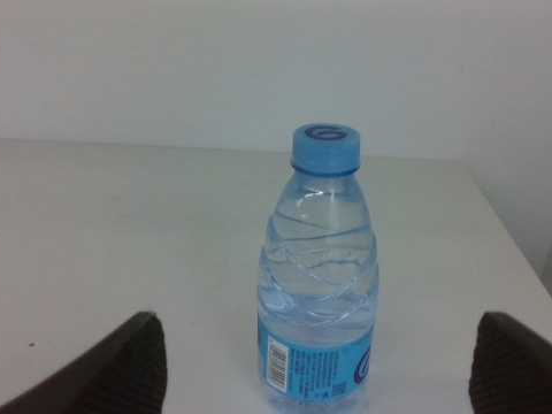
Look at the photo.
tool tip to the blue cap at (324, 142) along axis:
12.5 cm
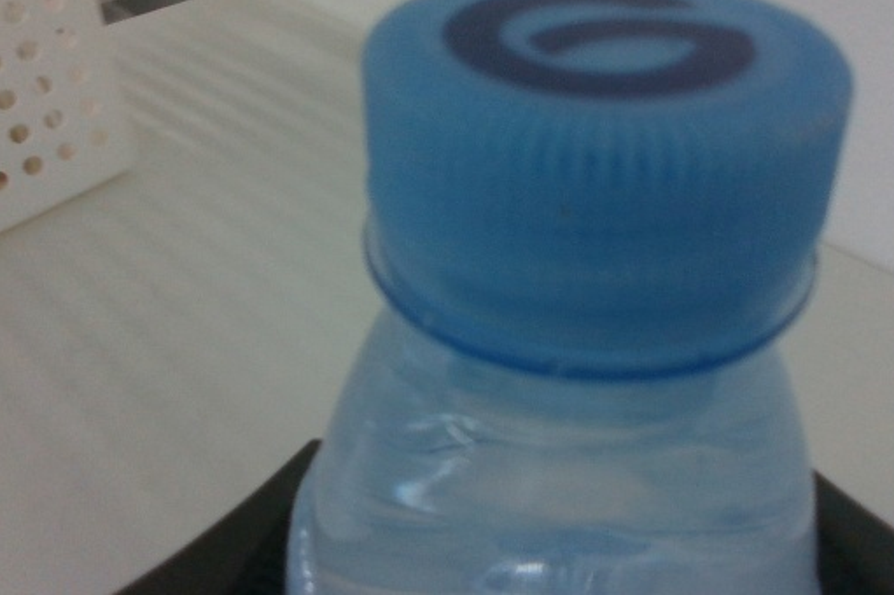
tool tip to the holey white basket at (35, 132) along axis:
24.1 cm
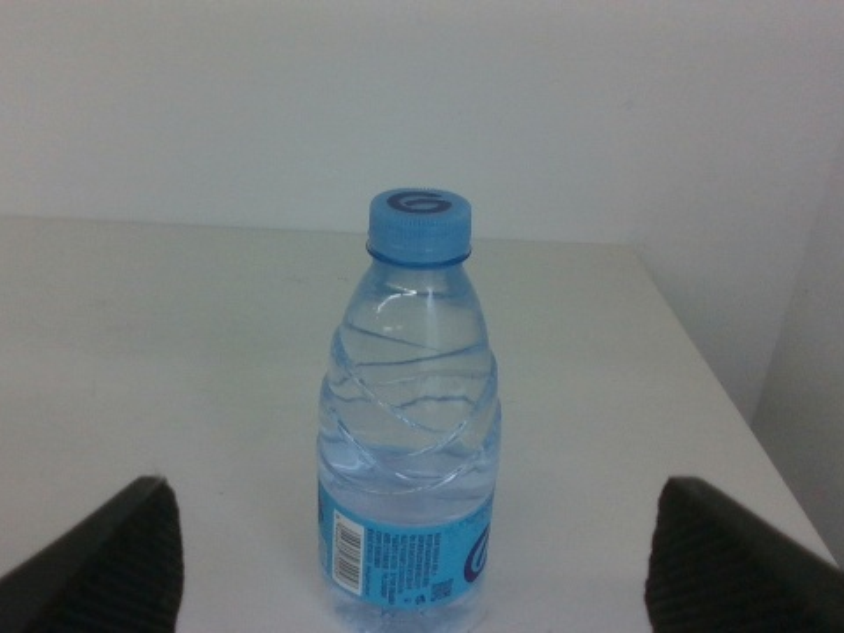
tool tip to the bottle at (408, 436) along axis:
11.7 cm
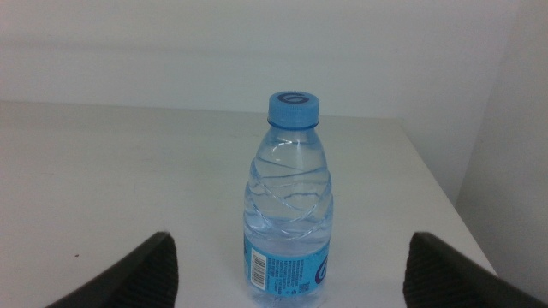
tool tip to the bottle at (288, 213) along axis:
11.7 cm
